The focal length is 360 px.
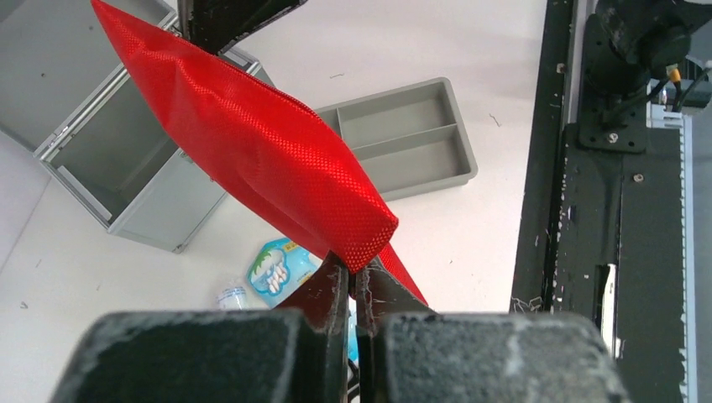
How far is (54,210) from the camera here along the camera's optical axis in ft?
1.811

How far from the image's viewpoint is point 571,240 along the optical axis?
1.306 ft

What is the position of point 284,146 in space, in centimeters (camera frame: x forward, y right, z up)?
(11.1, -2.3, 1.8)

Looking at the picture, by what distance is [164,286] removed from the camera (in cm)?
47.4

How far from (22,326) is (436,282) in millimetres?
564

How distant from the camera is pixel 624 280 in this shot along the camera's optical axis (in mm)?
373

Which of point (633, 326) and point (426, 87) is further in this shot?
point (426, 87)

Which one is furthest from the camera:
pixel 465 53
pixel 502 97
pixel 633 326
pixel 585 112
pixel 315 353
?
pixel 465 53

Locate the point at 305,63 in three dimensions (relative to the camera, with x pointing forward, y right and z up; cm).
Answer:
(55.2, -8.2, 21.6)

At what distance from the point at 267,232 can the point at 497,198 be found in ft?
0.952

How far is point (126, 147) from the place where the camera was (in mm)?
508

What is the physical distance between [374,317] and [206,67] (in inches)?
4.63

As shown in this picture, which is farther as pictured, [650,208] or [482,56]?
[482,56]

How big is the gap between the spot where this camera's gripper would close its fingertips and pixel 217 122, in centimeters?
7.0

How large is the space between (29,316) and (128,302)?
0.154 metres

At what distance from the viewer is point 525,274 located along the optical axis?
401 millimetres

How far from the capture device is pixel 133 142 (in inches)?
20.13

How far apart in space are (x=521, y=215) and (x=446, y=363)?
432mm

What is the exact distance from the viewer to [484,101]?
47.6 cm

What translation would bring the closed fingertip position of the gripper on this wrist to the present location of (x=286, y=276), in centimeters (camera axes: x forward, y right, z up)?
(27.5, -8.2, -6.7)

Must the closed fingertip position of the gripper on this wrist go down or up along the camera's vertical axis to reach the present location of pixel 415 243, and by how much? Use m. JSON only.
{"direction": "down", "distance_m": 0.029}

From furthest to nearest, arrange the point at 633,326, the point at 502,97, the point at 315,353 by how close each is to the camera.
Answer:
1. the point at 502,97
2. the point at 633,326
3. the point at 315,353

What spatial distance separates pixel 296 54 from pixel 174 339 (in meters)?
0.588

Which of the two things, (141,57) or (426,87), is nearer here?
(141,57)

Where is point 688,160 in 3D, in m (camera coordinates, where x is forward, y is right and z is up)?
(0.400, 0.368, 0.049)

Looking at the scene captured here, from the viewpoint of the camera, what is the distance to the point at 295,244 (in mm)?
435

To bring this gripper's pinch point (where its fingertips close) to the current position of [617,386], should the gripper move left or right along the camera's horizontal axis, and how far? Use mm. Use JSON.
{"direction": "right", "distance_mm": 24}
